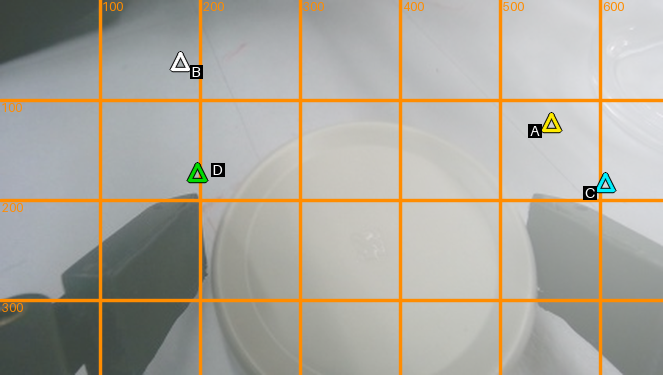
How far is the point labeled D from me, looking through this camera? Maybe 123 millimetres.
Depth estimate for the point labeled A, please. I'd estimate 126 millimetres.
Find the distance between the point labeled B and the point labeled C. ~175 millimetres
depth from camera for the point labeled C About 113 millimetres.
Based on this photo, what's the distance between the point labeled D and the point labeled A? 132 millimetres or so.
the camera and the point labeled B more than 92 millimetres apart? yes
